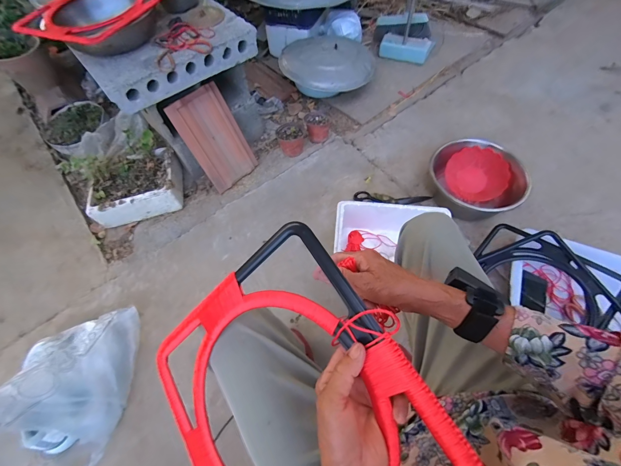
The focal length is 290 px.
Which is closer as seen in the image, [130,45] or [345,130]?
[130,45]

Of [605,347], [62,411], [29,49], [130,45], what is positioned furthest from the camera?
[29,49]

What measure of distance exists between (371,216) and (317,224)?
0.672 ft

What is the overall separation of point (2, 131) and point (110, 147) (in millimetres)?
643

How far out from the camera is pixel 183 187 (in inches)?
46.28

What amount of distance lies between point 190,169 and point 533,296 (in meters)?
1.273

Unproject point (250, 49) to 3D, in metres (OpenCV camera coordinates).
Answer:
(-0.203, -0.619, 0.967)

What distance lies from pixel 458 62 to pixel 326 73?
0.843 m

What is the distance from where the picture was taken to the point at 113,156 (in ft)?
3.678

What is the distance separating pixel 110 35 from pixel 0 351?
3.189ft

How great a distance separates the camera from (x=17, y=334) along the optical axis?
88.7cm

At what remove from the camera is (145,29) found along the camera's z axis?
33.84 inches

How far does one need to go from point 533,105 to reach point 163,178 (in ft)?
5.556

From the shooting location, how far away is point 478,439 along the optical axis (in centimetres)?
29.5

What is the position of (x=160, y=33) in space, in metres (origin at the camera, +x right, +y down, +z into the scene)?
(-0.481, -0.641, 0.920)

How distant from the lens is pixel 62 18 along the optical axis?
86.5 cm

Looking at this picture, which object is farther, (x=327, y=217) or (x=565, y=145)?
(x=565, y=145)

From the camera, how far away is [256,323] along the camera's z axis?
408 mm

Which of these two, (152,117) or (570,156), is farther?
(570,156)

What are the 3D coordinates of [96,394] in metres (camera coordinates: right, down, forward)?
(-0.513, 0.386, 0.685)

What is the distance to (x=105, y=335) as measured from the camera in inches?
28.32

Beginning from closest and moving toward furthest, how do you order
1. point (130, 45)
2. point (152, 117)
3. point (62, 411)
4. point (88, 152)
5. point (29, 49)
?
1. point (62, 411)
2. point (130, 45)
3. point (152, 117)
4. point (88, 152)
5. point (29, 49)

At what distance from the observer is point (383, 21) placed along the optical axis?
5.152 feet
